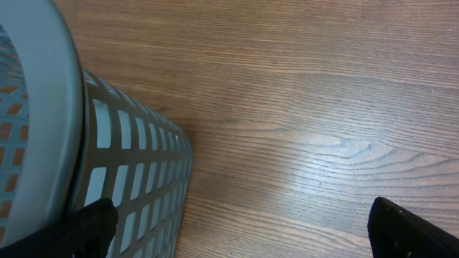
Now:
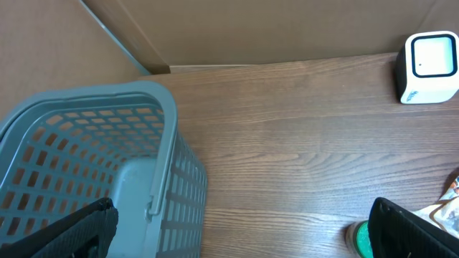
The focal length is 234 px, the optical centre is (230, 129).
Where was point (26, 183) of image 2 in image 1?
out of view
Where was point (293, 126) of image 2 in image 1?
[343, 90]
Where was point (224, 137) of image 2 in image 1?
[227, 90]
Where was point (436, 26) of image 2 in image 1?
out of view
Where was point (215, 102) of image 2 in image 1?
[219, 23]
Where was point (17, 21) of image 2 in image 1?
out of view
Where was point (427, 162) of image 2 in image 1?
out of view
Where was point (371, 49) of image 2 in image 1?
out of view
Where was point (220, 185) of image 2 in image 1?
[212, 164]
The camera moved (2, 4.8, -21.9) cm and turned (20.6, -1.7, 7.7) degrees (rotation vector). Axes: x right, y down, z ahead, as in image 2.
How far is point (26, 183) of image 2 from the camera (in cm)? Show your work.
Same point in image 1: out of view, so can't triangulate
Depth by eye ~ 34.4 cm
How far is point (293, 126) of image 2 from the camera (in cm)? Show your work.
Same point in image 1: (343, 90)
Lens distortion: small
Without the rotation = (343, 90) rotated by (-20.6, 1.7, -7.7) degrees = (350, 159)
Parallax in x = 350 - 293 = 57 px
Pixels from centre = 350 - 230 = 120 px
Depth = (focal length * move right - pixels from centre * move ahead) / parallax = (234 * 2 - 120 * (-21.9)) / 57 = (468 - (-2628)) / 57 = 3096 / 57 = 54.3 cm
